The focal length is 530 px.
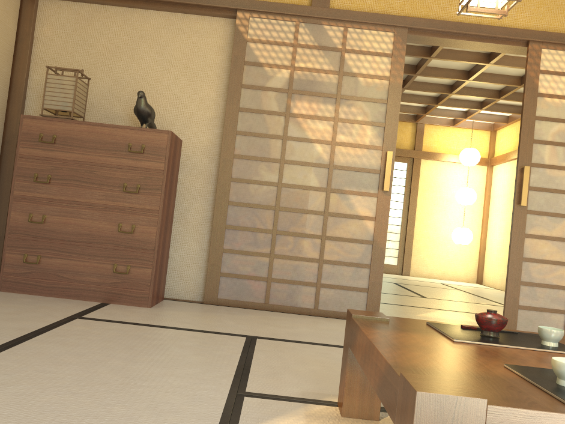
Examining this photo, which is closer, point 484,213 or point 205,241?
point 205,241

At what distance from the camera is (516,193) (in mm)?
4041

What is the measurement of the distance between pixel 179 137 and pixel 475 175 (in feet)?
25.1

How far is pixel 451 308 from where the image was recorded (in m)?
5.44

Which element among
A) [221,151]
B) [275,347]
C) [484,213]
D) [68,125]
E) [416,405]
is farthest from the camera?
[484,213]

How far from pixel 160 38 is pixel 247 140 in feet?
3.56

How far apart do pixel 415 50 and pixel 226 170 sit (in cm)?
362

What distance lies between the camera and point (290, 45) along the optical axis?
407 cm

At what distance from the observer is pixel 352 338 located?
5.83 feet

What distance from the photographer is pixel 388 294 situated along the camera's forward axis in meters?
6.14

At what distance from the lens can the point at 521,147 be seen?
4049 mm

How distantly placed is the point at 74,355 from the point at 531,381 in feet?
5.79

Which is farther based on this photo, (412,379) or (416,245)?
(416,245)

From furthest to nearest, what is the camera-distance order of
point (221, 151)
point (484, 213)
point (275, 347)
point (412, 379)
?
point (484, 213) > point (221, 151) > point (275, 347) > point (412, 379)

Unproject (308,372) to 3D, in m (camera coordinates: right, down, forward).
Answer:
(0.12, 0.71, 2.36)

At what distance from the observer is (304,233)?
4.04 m

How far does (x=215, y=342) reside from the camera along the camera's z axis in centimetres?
273

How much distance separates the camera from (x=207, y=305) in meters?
3.88

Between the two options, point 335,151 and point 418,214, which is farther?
point 418,214

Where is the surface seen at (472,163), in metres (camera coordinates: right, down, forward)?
(3.36, -0.87, 9.44)

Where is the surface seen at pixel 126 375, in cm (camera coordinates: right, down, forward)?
(-59, 62, 203)

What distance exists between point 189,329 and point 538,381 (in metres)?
2.14

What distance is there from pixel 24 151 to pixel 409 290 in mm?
5020
